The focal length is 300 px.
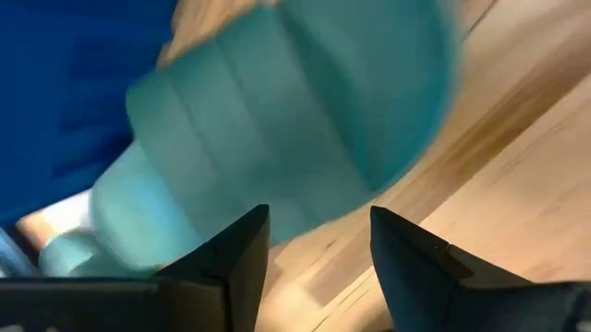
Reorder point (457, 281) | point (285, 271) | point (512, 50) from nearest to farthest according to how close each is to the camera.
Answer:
point (457, 281)
point (512, 50)
point (285, 271)

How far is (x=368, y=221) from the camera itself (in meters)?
0.166

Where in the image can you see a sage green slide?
(276, 120)

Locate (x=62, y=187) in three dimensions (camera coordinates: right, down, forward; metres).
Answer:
(-0.149, 0.012, 0.187)

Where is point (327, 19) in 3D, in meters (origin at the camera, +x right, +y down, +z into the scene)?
(0.014, -0.072, 0.144)

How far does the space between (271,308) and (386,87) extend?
16.7 centimetres

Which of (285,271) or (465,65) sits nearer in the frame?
(465,65)

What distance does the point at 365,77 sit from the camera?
14.6cm

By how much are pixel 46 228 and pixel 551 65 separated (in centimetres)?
42.7

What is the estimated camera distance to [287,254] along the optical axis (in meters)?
0.194

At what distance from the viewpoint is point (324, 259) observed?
0.604 ft

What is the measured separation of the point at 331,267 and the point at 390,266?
103mm

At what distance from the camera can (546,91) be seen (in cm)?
12.1

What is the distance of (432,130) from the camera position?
141mm

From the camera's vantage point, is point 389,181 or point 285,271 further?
point 285,271

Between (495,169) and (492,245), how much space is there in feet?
0.127

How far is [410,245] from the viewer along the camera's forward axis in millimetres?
74

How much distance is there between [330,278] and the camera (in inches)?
7.33
